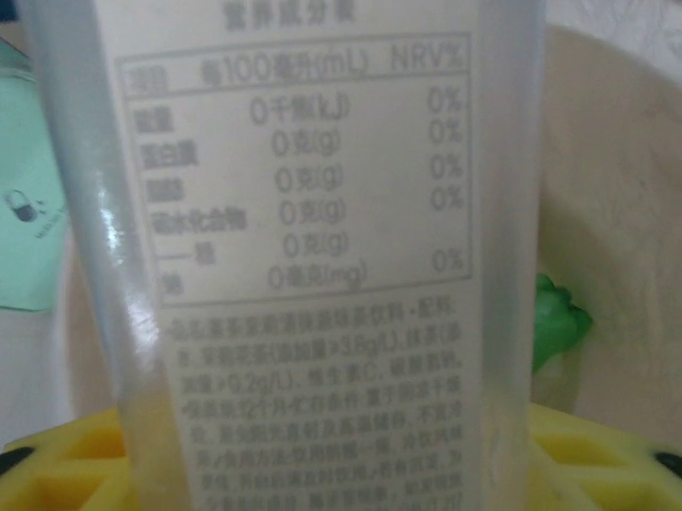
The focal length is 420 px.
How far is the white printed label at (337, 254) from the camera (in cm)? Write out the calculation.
Physical size ≈ 4.3 cm
Edge pixels: (146, 256), (478, 253)
Apparent size = √((478 - 146)² + (256 - 253)²) = 332 px
Depth = focal length · physical size / apparent size = 420 · 4.3 / 332 = 5.4 cm
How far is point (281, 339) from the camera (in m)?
0.054
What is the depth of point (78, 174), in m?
0.052
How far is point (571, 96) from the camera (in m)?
0.202
